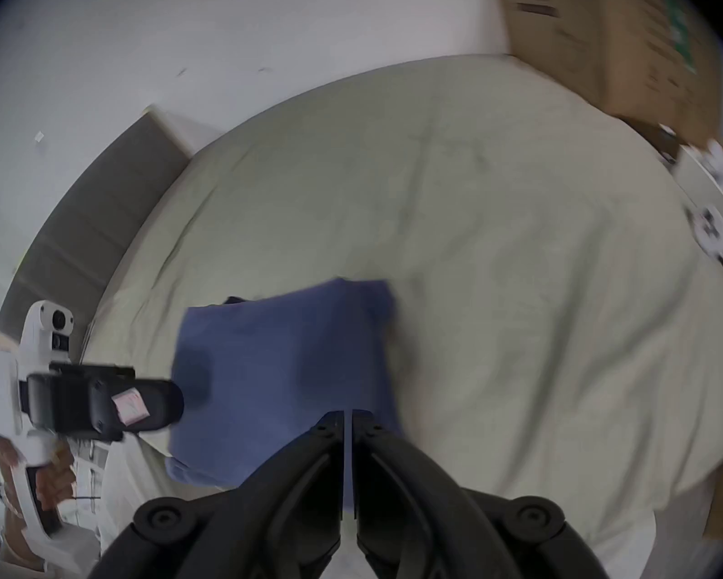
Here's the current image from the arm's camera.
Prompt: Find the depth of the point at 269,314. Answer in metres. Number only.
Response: 0.250

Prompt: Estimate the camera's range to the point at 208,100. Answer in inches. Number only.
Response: 32.3

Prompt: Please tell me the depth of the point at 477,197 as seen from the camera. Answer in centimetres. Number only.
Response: 26.0

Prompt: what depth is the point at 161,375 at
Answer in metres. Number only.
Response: 0.277

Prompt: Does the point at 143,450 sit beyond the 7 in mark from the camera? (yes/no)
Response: Yes

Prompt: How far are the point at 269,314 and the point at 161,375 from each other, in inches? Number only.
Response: 8.3

